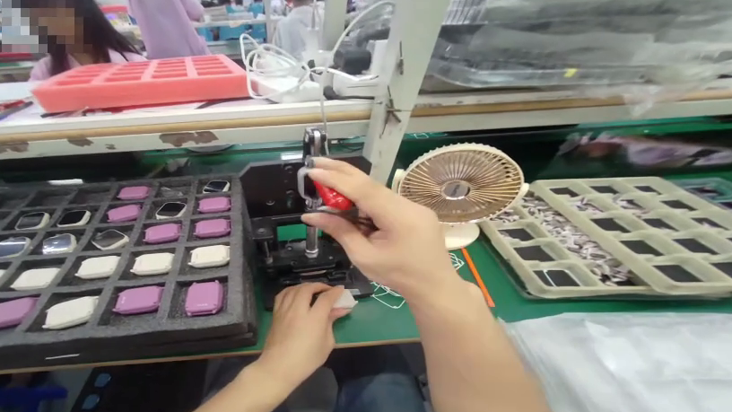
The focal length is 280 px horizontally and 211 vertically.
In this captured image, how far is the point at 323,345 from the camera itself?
0.964ft

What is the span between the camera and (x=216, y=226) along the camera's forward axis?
355mm

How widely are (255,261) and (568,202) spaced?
0.550 meters

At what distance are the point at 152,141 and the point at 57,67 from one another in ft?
2.597

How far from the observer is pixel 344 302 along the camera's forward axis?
363 millimetres

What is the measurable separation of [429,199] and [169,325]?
0.437 m

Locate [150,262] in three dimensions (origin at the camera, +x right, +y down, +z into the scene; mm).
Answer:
(-261, 90, 285)

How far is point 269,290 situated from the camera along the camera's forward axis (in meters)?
0.382

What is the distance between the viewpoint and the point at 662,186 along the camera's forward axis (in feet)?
2.269

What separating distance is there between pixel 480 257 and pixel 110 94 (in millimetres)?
669

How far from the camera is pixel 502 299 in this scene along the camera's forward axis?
1.494ft

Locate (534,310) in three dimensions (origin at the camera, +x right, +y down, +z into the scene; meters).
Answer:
(0.220, 0.193, 0.444)

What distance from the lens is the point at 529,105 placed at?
53.0 centimetres

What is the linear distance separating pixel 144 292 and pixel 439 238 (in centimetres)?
30.0

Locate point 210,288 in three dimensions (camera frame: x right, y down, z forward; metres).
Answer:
(-0.163, 0.115, 0.260)

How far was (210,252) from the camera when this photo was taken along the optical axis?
30.9 centimetres

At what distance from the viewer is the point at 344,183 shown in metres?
0.221
